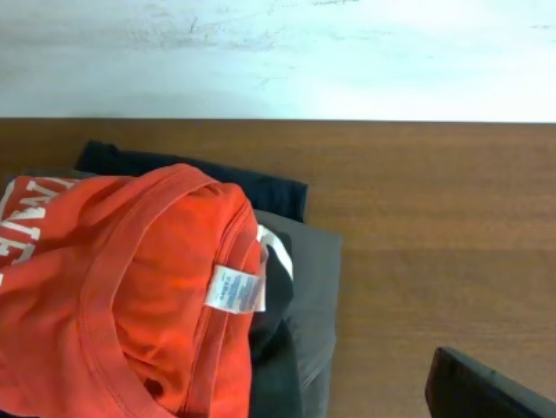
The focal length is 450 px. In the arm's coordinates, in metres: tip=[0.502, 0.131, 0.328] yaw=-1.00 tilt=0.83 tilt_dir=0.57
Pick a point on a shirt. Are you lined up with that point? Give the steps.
Shirt: at (118, 313)
Spot straight below the gripper: (210, 384)
Offset right in the image: about -0.058 m
Offset up in the image: about 0.041 m
Image right, in the arm's axes = (cos(yaw), sin(yaw)) = (cos(-1.00), sin(-1.00)) = (0.540, -0.841)
Image up, in the arm's axes = (-sin(yaw), cos(yaw)) = (0.841, 0.540)
Move = offset right * image right + offset up * image up = -0.058 * (0.540, -0.841) + 0.041 * (0.841, 0.540) = (0.003, 0.071) m
New position = tip + move = (0.502, 0.131) + (0.003, 0.071) = (0.505, 0.202) m
Distance to move = sqrt(0.003^2 + 0.071^2) = 0.071 m
Lined up (within 0.02 m)? 0.071 >= 0.02, so no
